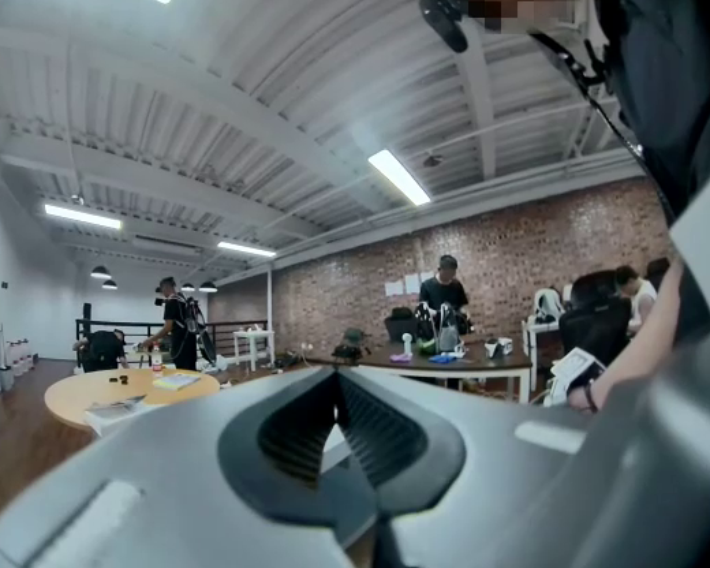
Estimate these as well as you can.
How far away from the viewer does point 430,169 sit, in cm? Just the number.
258.0
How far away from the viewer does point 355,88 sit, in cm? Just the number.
130.5
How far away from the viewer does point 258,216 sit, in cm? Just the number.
291.3
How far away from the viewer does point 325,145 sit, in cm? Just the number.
196.8
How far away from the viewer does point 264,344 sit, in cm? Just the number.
454.4
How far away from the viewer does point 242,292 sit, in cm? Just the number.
479.3
